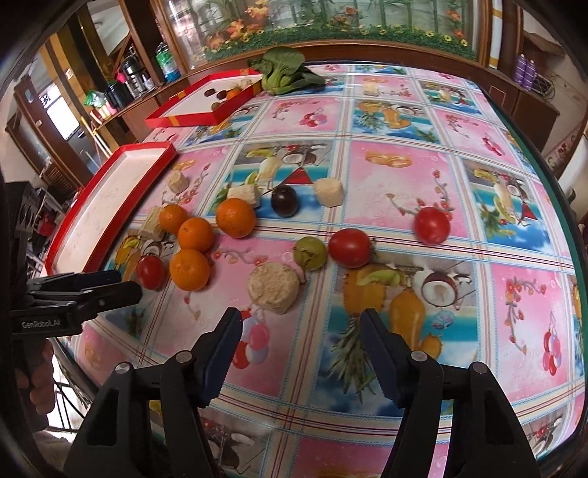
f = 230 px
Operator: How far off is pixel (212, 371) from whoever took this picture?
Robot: ~2.8 inches.
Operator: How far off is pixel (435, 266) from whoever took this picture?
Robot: ~6.4 inches.
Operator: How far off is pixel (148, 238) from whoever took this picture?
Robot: ~9.2 inches.
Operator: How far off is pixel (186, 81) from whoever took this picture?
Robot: ~39.6 inches.
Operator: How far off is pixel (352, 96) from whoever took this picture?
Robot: ~12.8 inches.
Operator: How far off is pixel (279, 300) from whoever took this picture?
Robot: ~5.7 inches.
